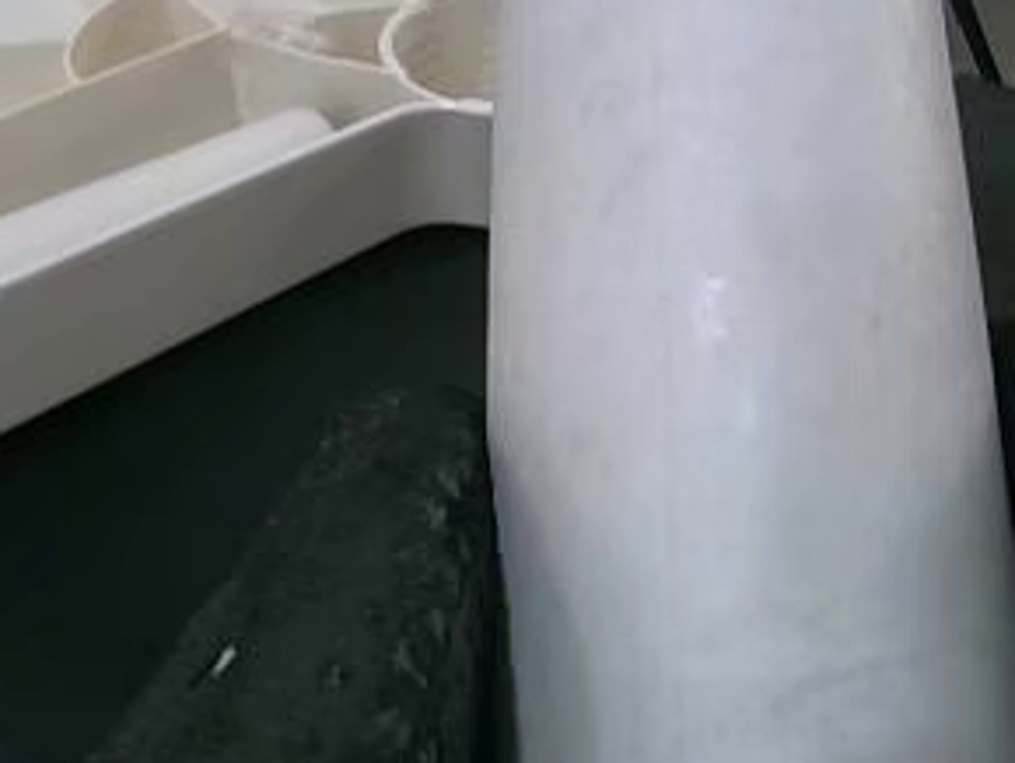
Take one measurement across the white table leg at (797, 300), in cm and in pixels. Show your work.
True size ~ 3.2 cm
Edge pixels: (490, 313), (983, 293)
Size in the image = sqrt((983 - 490)**2 + (313 - 293)**2) = 493 px
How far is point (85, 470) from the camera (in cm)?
25.9
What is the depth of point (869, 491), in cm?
7.9
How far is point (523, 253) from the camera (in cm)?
9.2
